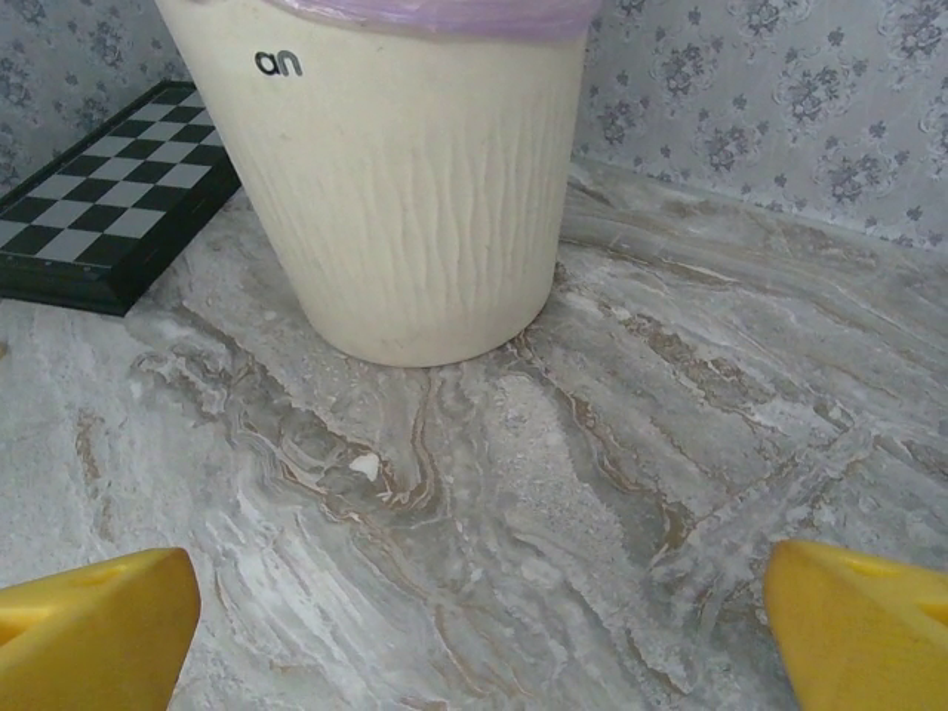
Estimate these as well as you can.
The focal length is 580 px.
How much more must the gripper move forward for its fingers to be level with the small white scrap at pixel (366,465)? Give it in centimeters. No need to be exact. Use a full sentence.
Depth-wise, along the approach, the small white scrap at pixel (366,465) lies in front of the fingers by 25 cm.

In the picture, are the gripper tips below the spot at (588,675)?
No.

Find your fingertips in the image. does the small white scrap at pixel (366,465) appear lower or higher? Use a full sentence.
In the image, the small white scrap at pixel (366,465) appears higher than the fingertips.

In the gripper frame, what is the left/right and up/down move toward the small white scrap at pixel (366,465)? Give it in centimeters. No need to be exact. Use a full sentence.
The alignment correction needed for the small white scrap at pixel (366,465) in the gripper's own frame is 7 cm to the left and 16 cm down.

